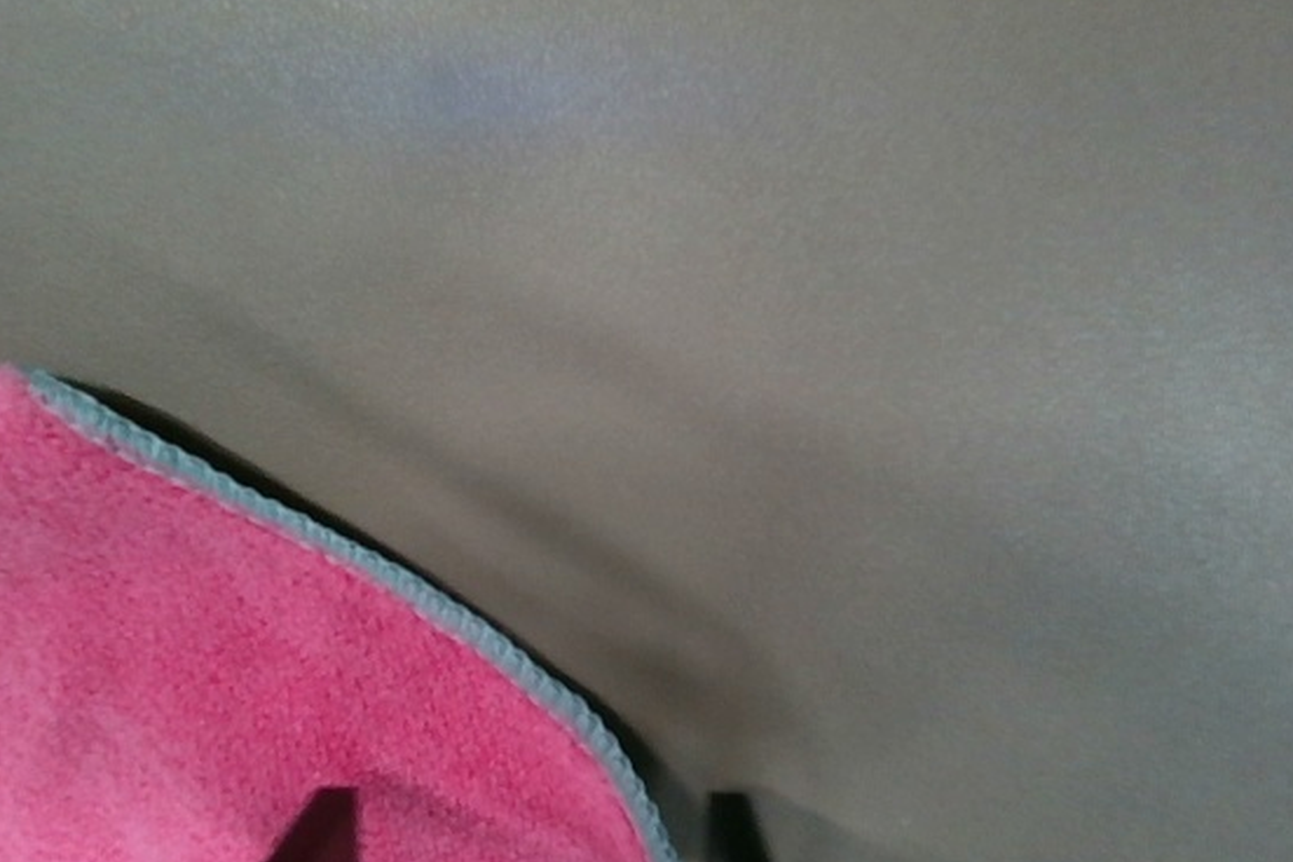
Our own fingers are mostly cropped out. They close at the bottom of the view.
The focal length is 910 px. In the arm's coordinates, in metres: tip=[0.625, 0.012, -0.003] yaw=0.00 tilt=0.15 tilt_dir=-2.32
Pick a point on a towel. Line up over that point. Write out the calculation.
Towel: pixel (115, 652)
Going straight down, the gripper lands at: (538, 832)
Error right in the picture ≈ -0.073 m
Error up in the picture ≈ 0.035 m
Picture right, in the arm's axes = (cos(yaw), sin(yaw)) = (cos(0.00), sin(0.00)) = (1.000, 0.000)
Picture up, in the arm's axes = (-sin(yaw), cos(yaw)) = (0.000, 1.000)
Move = error right * picture right + error up * picture up = -0.073 * (1.000, 0.000) + 0.035 * (0.000, 1.000) = (-0.073, 0.035) m
New position = tip + move = (0.625, 0.012) + (-0.073, 0.035) = (0.552, 0.047) m
Distance to move = sqrt((-0.073)^2 + 0.035^2) = 0.081 m
Lined up to begin with (within 0.02 m)? 0.081 >= 0.02, so no
